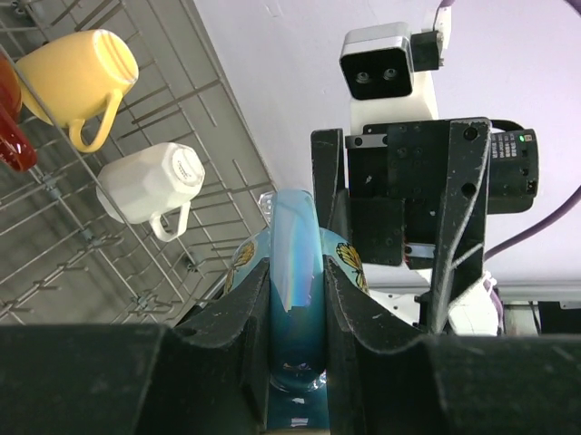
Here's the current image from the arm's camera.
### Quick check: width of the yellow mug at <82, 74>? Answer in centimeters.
10.6 centimeters

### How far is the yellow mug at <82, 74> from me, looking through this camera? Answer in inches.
13.6 inches

